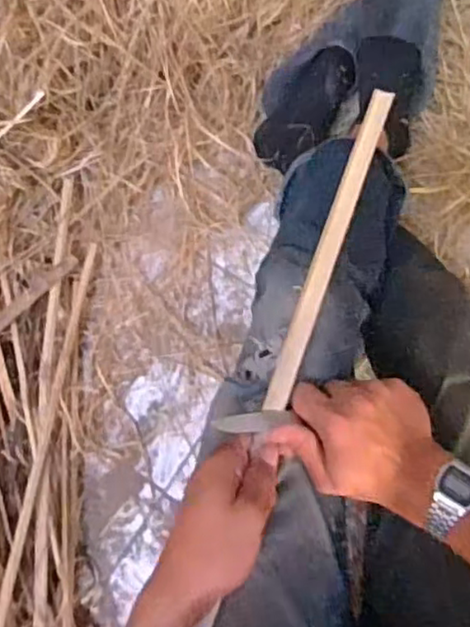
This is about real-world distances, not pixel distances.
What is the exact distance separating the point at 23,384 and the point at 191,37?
573 mm

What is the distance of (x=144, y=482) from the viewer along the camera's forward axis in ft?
2.968

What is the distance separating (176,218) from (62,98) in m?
0.251

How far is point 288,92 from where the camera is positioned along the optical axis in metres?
0.998

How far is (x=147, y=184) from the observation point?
1014 mm

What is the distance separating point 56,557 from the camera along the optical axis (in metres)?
0.854

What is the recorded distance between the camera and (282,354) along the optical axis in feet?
1.820

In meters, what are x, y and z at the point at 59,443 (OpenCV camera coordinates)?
(-0.222, 0.158, 0.890)

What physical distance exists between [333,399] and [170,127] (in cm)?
62.9

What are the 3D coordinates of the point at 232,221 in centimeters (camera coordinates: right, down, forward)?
(-0.1, -14.6, 99.3)

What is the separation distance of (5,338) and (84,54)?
1.431ft

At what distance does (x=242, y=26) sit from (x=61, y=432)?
66.5cm

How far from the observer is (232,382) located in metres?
0.578

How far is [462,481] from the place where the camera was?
19.81 inches

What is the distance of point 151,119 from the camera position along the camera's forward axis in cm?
101.8

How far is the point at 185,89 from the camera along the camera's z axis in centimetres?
100.2

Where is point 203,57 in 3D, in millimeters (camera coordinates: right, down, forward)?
(-50, -408, 986)
